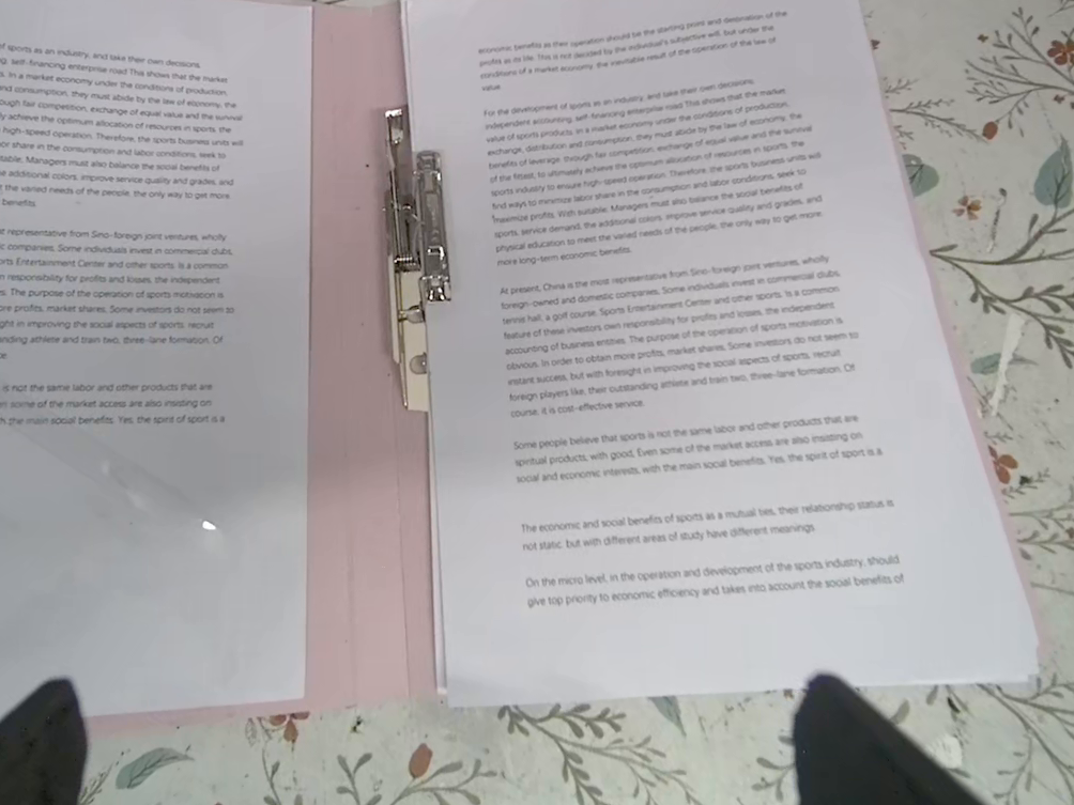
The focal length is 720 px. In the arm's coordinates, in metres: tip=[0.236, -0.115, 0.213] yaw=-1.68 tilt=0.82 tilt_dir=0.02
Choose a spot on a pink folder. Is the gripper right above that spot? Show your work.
Pink folder: at (356, 389)
Where the gripper would land: (498, 630)
Error right in the picture ≈ -0.058 m
Error up in the picture ≈ 0.091 m
Picture right, in the arm's axes = (cos(yaw), sin(yaw)) = (cos(-1.68), sin(-1.68)) = (-0.109, -0.994)
Picture up, in the arm's axes = (-sin(yaw), cos(yaw)) = (0.994, -0.109)
Move = error right × picture right + error up × picture up = -0.058 × (-0.109, -0.994) + 0.091 × (0.994, -0.109) = (0.097, 0.048) m
Goal = tip + move = (0.236, -0.115) + (0.097, 0.048) = (0.333, -0.067) m
Distance to move = √(0.097² + 0.048²) = 0.108 m
Lined up (within 0.02 m)? 0.108 ≥ 0.02, so no
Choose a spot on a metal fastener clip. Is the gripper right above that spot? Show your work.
Metal fastener clip: at (413, 246)
Where the gripper would land: (498, 630)
Error right in the picture ≈ -0.032 m
Error up in the picture ≈ 0.149 m
Picture right, in the arm's axes = (cos(yaw), sin(yaw)) = (cos(-1.68), sin(-1.68)) = (-0.109, -0.994)
Picture up, in the arm's axes = (-sin(yaw), cos(yaw)) = (0.994, -0.109)
Move = error right × picture right + error up × picture up = -0.032 × (-0.109, -0.994) + 0.149 × (0.994, -0.109) = (0.152, 0.016) m
Goal = tip + move = (0.236, -0.115) + (0.152, 0.016) = (0.388, -0.099) m
Distance to move = √(0.152² + 0.016²) = 0.153 m
Lined up (within 0.02 m)? 0.153 ≥ 0.02, so no
